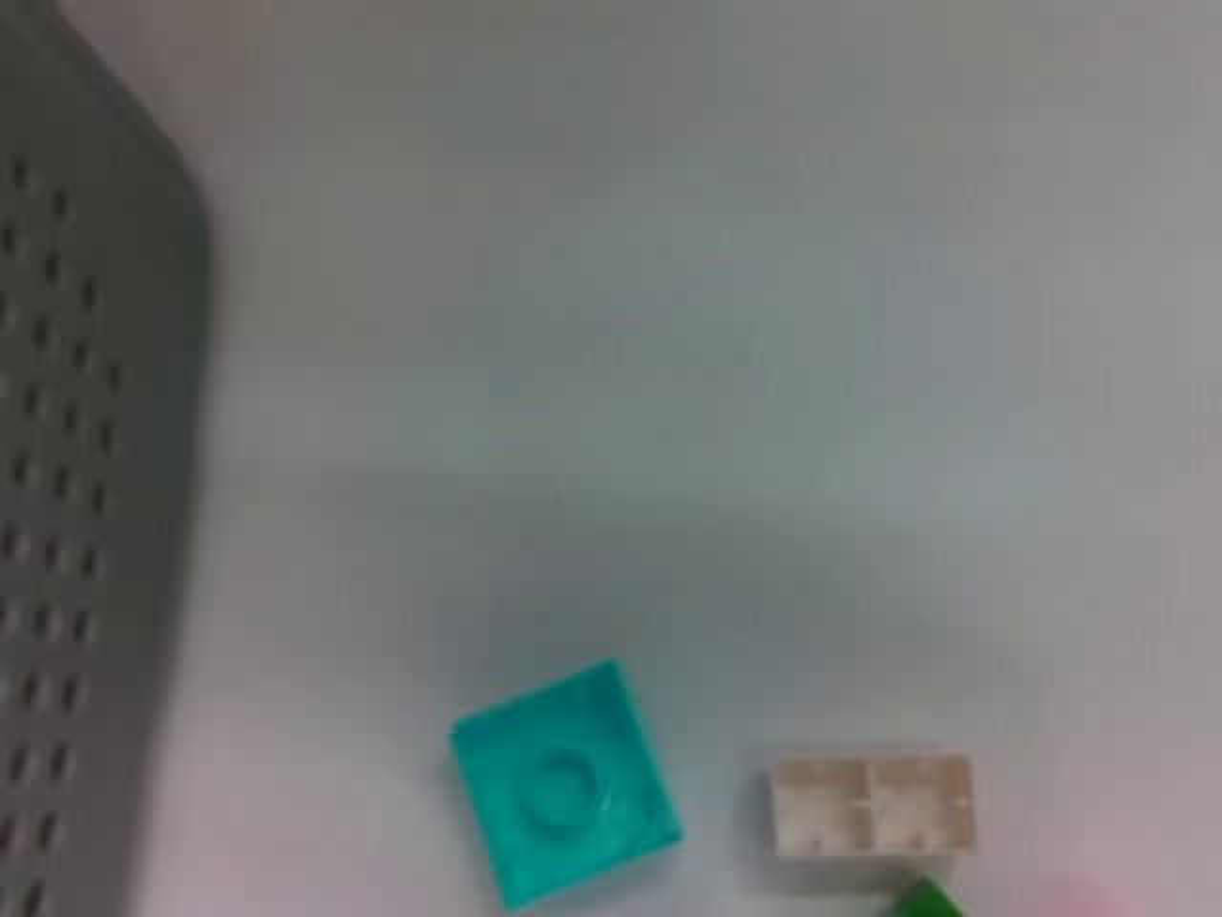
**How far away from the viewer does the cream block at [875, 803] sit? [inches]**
7.3in

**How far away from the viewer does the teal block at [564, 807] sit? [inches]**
7.7in

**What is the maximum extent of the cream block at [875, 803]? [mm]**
31mm

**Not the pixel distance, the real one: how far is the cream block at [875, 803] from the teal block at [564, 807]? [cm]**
5.1cm

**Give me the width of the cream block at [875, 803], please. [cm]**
1.5cm

